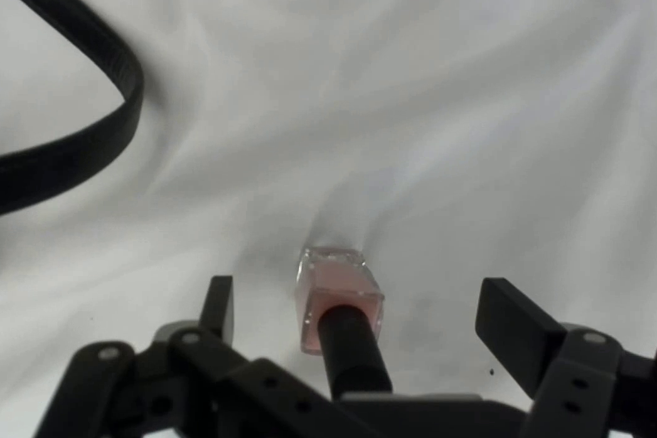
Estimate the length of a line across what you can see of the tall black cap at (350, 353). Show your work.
Real span ≈ 1.8 cm
Endpoints: (324, 360), (378, 346)
Span in pixels = sqrt((378 - 324)^2 + (360 - 346)^2) = 56 px
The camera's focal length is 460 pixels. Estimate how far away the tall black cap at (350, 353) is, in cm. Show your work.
Depth = focal length * real span / span in pixels = 460 * 1.8 / 56 = 14.8 cm
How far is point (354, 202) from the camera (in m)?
0.192
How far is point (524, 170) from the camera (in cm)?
18.8
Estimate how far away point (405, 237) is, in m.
0.197
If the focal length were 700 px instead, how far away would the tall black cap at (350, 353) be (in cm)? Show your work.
Depth = focal length * real span / span in pixels = 700 * 1.8 / 56 = 22.5 cm
